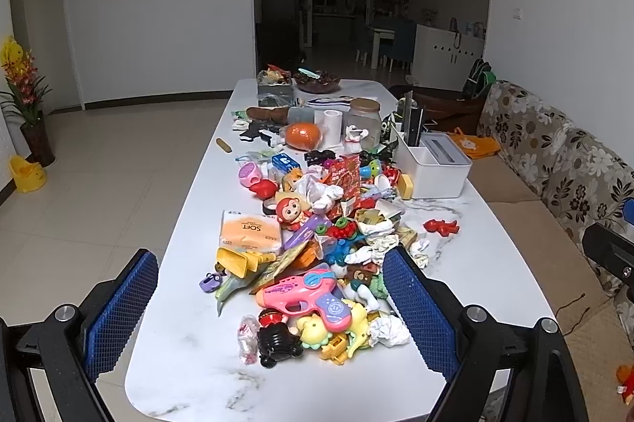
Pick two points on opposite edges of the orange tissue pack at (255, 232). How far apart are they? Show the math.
Real size ≈ 11.4 cm
Edge pixels: (221, 229), (281, 236)
Size in the image = √((281 − 221)² + (236 − 229)²) = 60 px
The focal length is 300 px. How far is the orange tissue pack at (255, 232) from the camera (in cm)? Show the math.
Depth = focal length × real size / size in the image = 300 × 11.4 / 60 = 57.0 cm
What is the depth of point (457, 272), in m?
0.500
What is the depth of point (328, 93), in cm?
138.2
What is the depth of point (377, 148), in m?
0.824
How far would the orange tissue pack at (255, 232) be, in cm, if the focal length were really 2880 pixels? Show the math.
Depth = focal length × real size / size in the image = 2880 × 11.4 / 60 = 547.2 cm
